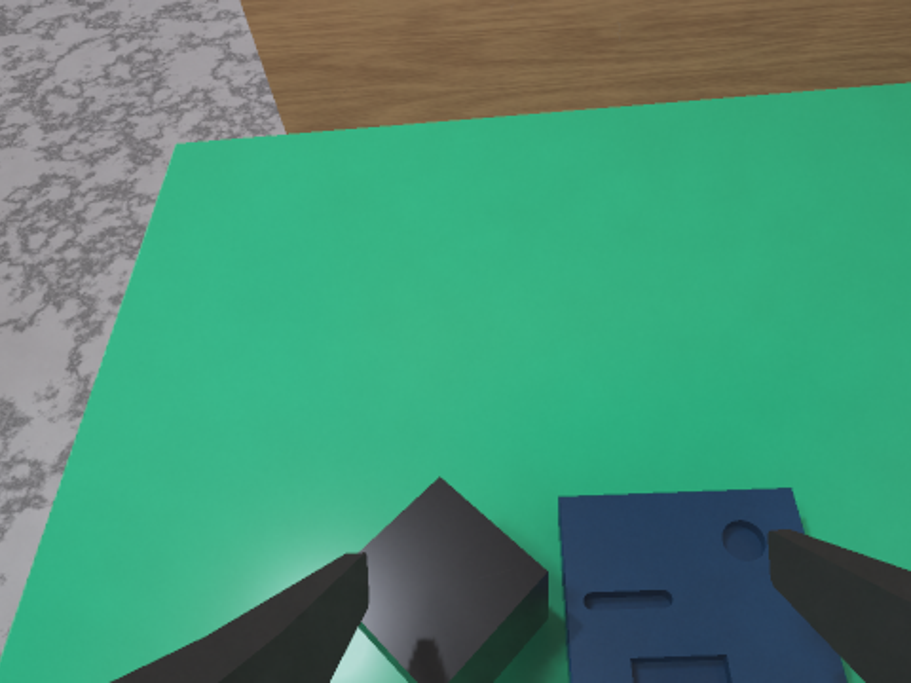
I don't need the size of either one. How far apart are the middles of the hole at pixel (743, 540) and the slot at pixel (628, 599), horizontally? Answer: 0.04 m.
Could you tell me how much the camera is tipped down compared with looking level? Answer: 52°.
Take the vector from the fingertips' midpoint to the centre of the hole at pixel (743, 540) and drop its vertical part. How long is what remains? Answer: 0.06 m.
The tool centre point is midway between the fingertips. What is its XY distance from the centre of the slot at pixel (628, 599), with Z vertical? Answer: 0.02 m.
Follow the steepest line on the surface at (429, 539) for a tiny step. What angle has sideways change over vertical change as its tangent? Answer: 90°.
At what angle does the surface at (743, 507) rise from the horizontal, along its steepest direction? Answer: 0°.
